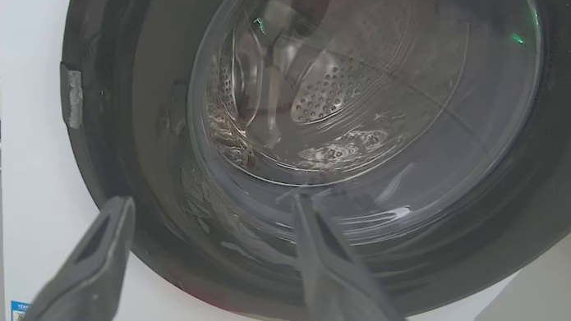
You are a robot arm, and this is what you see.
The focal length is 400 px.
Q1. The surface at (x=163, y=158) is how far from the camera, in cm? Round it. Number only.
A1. 36

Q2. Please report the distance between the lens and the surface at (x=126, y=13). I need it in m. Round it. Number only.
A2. 0.29

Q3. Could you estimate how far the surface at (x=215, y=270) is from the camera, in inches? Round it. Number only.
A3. 17

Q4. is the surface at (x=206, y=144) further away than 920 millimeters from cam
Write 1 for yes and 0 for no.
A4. 0

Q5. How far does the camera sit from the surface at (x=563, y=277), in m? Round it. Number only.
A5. 1.30

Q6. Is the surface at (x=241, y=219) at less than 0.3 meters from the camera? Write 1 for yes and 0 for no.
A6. 0

